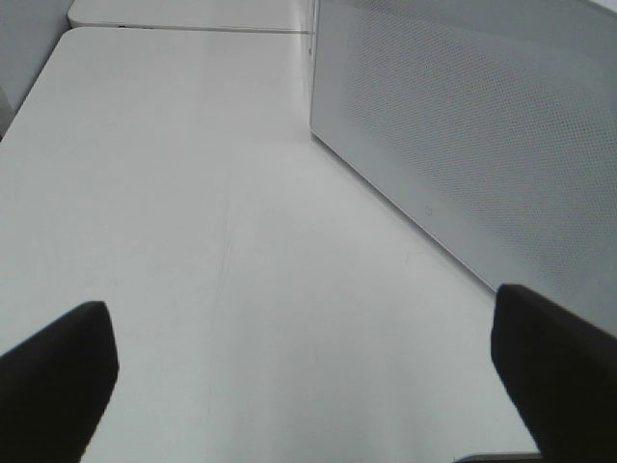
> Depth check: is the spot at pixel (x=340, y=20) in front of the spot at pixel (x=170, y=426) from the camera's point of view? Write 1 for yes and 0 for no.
0
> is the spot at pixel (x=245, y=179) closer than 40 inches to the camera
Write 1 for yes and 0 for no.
1
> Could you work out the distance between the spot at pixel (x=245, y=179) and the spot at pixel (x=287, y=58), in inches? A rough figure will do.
9
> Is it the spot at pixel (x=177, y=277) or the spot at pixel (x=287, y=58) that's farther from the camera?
spot at pixel (x=287, y=58)
